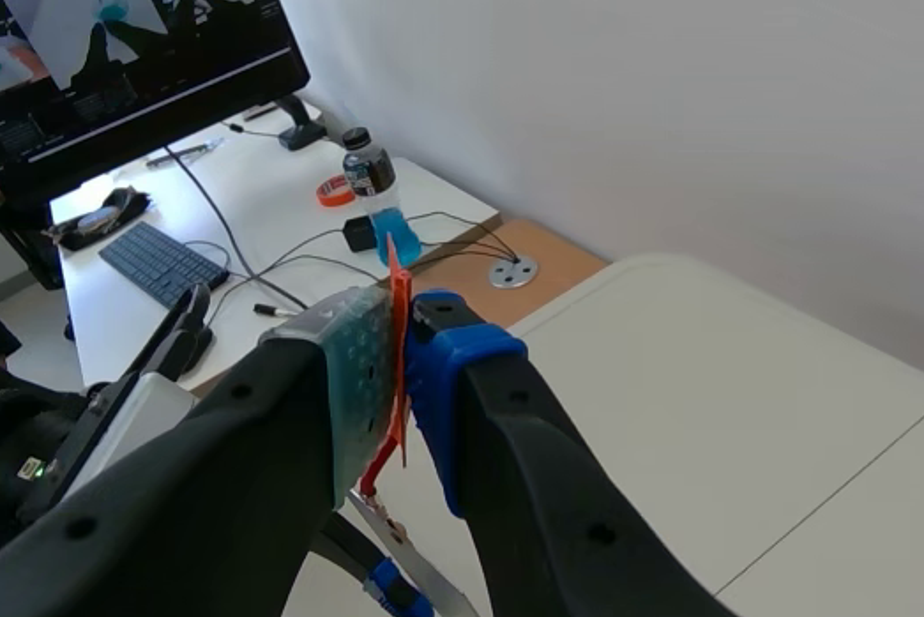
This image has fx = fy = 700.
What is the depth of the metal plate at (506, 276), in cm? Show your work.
Actual span ≈ 7.1 cm
Edges: (490, 271), (537, 271)
Span in pixels = 537 − 490 = 47 px
Depth = focal length × actual span ÷ span in pixels = 700 × 7.1 ÷ 47 = 105.7 cm
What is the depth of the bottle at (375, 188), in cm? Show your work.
Actual span ≈ 22.3 cm
Edges: (352, 129), (406, 263)
Span in pixels = √((406 − 352)² + (263 − 129)²) = 144 px
Depth = focal length × actual span ÷ span in pixels = 700 × 22.3 ÷ 144 = 108.4 cm
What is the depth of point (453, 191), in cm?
123.3
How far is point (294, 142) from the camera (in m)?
1.589
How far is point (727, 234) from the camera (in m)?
0.746
